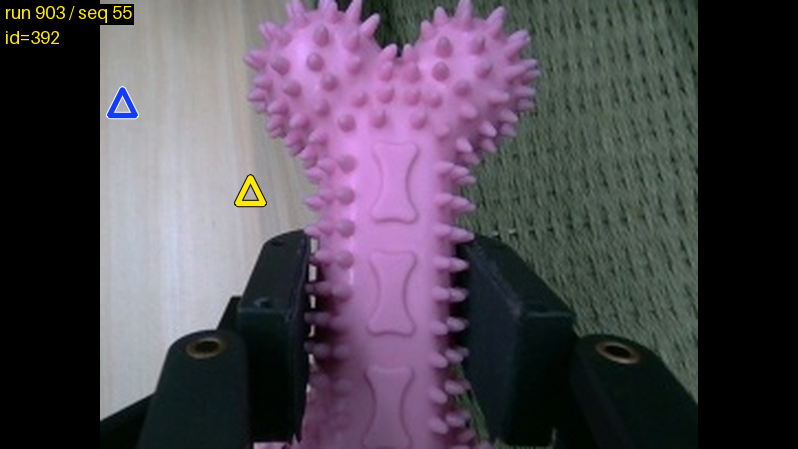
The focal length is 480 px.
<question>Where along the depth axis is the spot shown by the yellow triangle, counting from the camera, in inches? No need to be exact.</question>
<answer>11</answer>
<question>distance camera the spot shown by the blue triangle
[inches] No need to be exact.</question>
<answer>12</answer>
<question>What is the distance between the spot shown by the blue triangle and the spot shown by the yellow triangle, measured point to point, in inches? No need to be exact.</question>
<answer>4</answer>
